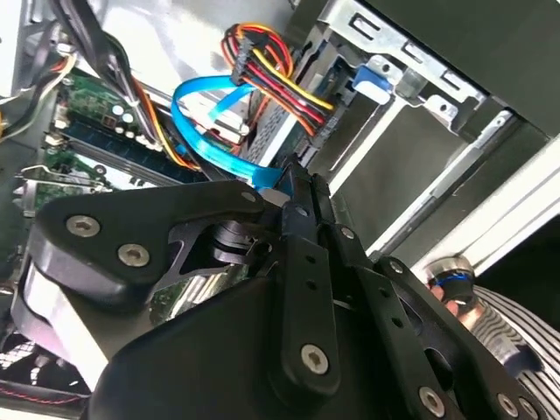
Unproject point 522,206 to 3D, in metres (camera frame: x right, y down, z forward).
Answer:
(0.292, -0.002, 0.410)

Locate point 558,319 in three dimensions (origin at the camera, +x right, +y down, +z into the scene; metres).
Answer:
(0.502, 0.200, 0.615)

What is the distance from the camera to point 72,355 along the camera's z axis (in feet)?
0.218

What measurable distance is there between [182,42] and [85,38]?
0.127 meters

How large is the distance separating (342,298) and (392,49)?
0.099 metres

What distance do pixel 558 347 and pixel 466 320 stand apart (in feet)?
0.826

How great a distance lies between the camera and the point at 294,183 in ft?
0.458

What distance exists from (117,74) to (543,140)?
0.789 feet

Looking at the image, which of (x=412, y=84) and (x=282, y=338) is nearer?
(x=282, y=338)

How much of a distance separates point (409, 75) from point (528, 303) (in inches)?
28.88

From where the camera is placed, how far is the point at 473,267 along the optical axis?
46.9cm

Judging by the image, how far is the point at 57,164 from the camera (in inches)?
12.67

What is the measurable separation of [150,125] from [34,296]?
8.11 inches

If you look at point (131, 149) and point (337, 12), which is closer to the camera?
point (337, 12)

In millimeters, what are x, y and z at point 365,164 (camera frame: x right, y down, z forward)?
(73, -37, 291)

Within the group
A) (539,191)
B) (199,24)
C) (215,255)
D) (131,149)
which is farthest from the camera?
(539,191)

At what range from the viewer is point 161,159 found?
31.1cm

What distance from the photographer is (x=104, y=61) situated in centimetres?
20.2

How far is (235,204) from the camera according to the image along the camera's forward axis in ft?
0.346

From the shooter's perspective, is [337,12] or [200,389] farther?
[337,12]

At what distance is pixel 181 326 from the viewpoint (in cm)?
6.6

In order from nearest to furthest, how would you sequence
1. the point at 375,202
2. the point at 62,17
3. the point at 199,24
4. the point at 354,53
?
the point at 354,53
the point at 62,17
the point at 375,202
the point at 199,24

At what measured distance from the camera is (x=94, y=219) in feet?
0.244
